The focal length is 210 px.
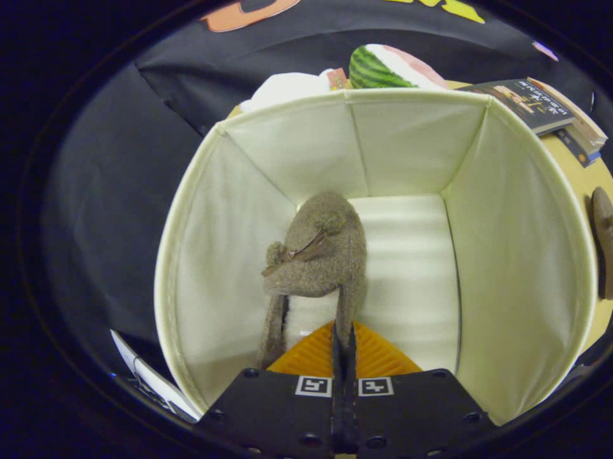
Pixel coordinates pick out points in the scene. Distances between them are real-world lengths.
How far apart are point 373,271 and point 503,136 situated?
0.582 feet

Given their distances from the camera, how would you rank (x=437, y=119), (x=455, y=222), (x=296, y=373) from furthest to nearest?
(x=455, y=222) > (x=437, y=119) > (x=296, y=373)

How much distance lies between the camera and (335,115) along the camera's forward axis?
0.117 m

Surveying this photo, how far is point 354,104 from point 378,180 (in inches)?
4.10

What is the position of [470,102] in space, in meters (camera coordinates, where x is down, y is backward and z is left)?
(-0.095, -0.071, -0.094)

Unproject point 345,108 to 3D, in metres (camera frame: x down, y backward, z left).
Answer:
(-0.090, -0.110, -0.020)

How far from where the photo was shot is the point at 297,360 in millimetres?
85

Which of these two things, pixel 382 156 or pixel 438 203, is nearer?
pixel 382 156

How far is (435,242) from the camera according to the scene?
17.9 cm

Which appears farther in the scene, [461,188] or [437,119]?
[461,188]

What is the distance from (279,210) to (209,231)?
0.334 feet

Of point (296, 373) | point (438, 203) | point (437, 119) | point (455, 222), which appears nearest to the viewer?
point (296, 373)

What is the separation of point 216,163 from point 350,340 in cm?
16.8

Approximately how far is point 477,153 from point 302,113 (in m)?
0.134

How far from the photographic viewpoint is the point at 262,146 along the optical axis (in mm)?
156

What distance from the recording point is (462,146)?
4.48 inches

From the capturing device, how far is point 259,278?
18.2 centimetres

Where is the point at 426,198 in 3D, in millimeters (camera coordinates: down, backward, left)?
(-42, -203, -134)

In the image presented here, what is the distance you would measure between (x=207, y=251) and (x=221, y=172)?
0.227ft

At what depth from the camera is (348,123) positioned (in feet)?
0.406

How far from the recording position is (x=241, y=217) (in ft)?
0.563

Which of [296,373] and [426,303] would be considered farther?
[426,303]

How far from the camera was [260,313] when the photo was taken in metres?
0.173
